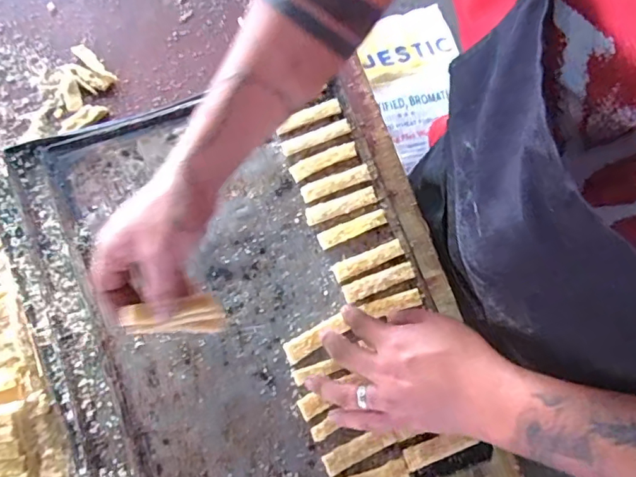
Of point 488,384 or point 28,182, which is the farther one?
point 28,182

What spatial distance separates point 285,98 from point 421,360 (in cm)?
24.1

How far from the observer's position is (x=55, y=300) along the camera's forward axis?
0.509m

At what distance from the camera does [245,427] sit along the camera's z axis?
489 mm

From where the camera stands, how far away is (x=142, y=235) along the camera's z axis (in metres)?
0.390

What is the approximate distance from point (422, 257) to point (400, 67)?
968 millimetres

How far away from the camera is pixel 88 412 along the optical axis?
0.487m

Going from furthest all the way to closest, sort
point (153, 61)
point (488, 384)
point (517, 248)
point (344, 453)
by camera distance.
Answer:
point (153, 61) > point (344, 453) > point (488, 384) > point (517, 248)

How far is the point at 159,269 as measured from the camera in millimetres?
391

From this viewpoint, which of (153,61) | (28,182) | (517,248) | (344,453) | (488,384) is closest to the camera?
(517,248)

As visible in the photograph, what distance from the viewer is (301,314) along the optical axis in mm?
514

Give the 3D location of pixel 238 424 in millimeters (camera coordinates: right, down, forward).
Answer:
(-77, 182, 489)

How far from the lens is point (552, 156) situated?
7.87 inches

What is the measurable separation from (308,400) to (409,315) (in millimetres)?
130

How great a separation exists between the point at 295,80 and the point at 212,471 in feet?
1.202

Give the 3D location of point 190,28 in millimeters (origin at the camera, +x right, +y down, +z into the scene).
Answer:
(-156, -256, 611)

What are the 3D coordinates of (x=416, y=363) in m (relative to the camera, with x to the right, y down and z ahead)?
(0.079, 0.101, 0.402)

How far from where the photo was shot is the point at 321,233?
0.523 meters

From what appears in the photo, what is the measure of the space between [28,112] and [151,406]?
1.224 ft

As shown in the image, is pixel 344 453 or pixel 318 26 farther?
pixel 344 453

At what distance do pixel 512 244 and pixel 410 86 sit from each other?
3.882 ft

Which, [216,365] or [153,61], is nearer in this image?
[216,365]

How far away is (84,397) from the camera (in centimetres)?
49.0
